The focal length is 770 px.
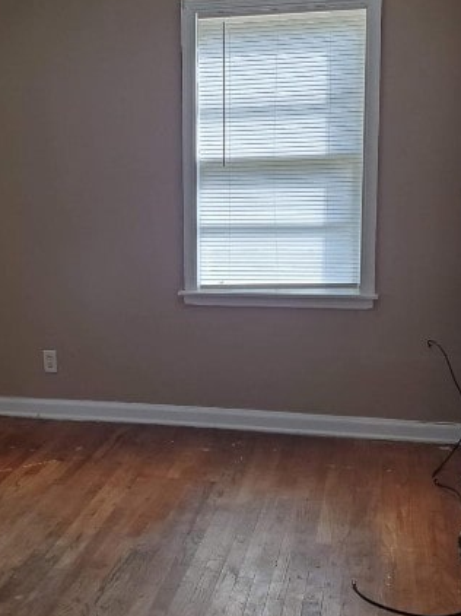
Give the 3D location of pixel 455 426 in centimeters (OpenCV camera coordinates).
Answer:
(113, 59, 398)

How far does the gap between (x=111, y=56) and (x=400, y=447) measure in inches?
98.6

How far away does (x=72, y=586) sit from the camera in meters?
2.66

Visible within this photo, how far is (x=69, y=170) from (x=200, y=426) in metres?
1.58

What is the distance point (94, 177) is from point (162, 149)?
41 cm

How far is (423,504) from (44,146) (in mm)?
2610

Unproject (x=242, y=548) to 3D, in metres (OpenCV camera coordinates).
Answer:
(0.04, 0.91, 2.95)

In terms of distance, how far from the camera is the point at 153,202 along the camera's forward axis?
4050 mm

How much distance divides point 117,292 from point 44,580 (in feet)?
5.98

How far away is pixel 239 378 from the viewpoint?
4.17m

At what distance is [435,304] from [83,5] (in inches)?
93.7

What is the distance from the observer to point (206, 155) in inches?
156

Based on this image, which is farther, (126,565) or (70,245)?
(70,245)

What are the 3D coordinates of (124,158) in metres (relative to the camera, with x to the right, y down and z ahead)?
(-0.57, -0.80, 4.03)

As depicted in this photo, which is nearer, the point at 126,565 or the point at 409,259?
the point at 126,565

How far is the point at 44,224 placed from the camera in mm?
4176

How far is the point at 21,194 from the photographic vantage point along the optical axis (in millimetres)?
4163

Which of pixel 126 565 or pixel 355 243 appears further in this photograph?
pixel 355 243

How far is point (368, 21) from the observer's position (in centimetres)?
371

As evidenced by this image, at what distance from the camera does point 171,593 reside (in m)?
2.64

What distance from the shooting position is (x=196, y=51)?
386 centimetres
